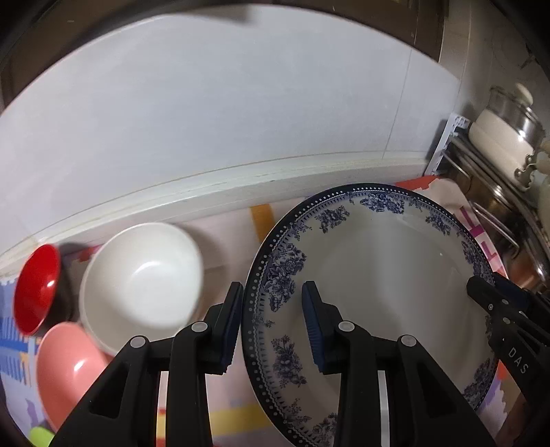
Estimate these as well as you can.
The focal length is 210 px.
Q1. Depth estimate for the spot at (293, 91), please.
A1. Its depth is about 18.1 cm.

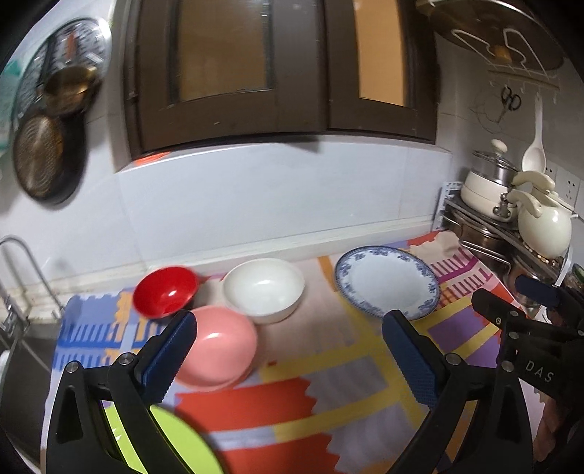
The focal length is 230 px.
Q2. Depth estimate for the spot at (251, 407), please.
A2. Its depth is about 21.1 cm.

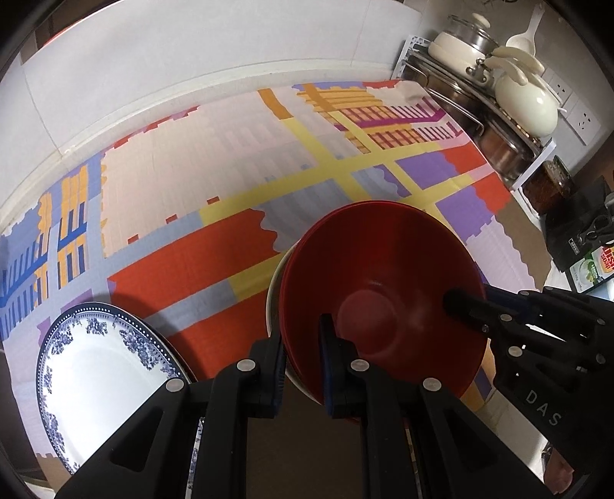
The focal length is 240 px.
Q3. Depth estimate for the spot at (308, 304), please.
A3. Its depth is about 13.2 cm.

